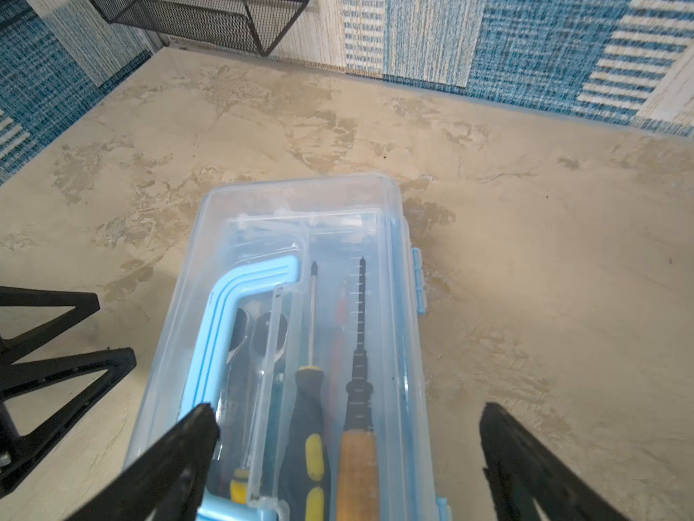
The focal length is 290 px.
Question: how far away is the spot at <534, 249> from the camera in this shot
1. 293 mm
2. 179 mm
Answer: 1

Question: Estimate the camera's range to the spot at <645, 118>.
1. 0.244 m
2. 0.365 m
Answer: 2

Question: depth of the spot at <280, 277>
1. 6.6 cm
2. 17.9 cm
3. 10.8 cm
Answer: 2

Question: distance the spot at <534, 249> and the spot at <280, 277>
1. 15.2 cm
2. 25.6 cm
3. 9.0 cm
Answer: 2

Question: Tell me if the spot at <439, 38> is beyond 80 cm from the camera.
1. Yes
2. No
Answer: 2

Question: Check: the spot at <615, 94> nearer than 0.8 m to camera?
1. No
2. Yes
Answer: 2

